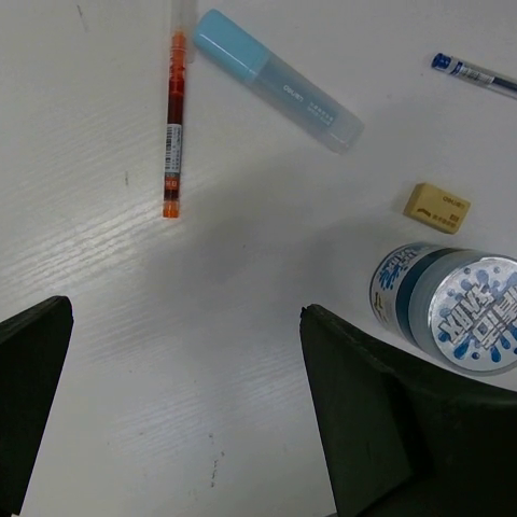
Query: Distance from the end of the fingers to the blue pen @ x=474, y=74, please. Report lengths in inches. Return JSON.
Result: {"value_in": 9.8}
